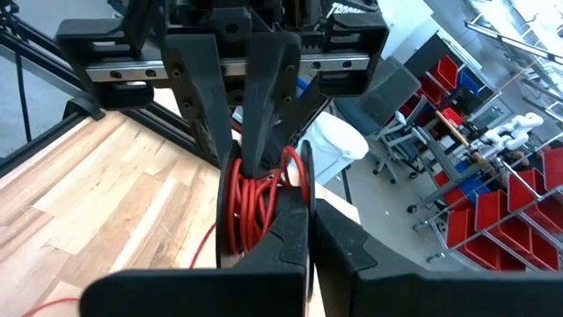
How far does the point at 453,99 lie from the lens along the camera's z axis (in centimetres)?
416.9

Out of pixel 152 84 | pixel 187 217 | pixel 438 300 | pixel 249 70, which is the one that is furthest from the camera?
pixel 187 217

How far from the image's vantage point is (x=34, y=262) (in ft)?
1.140

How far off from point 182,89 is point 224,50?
0.033 meters

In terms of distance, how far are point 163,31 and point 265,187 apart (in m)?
0.103

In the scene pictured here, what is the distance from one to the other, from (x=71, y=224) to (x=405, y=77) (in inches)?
118.50

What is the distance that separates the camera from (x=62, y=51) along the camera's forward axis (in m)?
0.150

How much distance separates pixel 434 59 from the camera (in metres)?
4.119

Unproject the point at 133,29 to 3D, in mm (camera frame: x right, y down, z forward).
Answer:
(-84, -73, 158)

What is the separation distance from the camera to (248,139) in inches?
5.07

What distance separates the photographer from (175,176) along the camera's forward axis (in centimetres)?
57.6

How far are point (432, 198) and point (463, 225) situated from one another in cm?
52.5

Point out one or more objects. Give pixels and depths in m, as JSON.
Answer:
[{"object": "red windings", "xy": [251, 198], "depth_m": 0.113}]

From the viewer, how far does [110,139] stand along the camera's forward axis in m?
0.537

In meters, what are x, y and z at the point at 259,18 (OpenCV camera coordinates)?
(-0.014, -0.079, 0.160)

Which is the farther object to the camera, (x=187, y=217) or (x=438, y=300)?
(x=187, y=217)

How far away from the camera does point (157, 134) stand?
62.4 centimetres

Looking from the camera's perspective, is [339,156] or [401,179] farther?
[401,179]
